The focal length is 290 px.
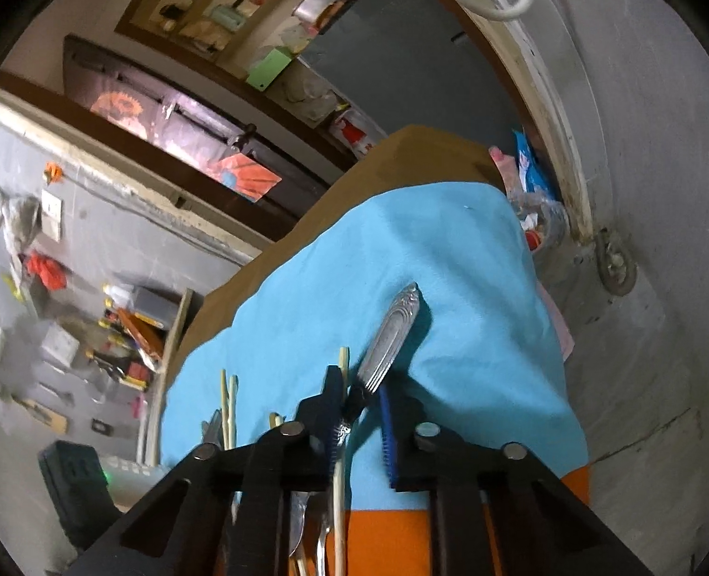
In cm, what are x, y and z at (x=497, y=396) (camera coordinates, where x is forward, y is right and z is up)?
(8.8, 5.1, -3.9)

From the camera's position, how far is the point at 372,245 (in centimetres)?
12.6

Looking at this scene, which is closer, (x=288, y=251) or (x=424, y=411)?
(x=424, y=411)

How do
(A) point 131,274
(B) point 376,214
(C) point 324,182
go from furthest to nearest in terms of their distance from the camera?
1. (C) point 324,182
2. (A) point 131,274
3. (B) point 376,214

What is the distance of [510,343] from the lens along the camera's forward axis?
92 mm

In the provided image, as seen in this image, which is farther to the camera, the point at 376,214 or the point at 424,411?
the point at 376,214

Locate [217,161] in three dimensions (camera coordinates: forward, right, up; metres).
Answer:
(1.140, -0.646, 0.601)

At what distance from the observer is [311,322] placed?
14.5cm

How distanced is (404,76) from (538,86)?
1.355ft

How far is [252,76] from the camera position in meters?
1.155

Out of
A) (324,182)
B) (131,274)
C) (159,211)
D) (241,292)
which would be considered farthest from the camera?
(324,182)

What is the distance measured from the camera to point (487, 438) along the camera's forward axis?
83 mm

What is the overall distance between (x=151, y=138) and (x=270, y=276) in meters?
1.432

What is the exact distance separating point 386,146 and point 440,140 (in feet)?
0.124

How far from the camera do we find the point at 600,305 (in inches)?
22.67

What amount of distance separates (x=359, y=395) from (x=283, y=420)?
7.2 centimetres

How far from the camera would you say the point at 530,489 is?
48 mm

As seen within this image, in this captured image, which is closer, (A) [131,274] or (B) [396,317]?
(B) [396,317]

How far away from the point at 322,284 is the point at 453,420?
9.0 centimetres

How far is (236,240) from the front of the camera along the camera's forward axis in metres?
0.627

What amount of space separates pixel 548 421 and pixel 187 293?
2.736 feet

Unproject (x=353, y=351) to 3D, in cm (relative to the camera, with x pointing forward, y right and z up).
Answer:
(12.3, 0.0, -2.8)

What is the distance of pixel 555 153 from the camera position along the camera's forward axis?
18.96 inches
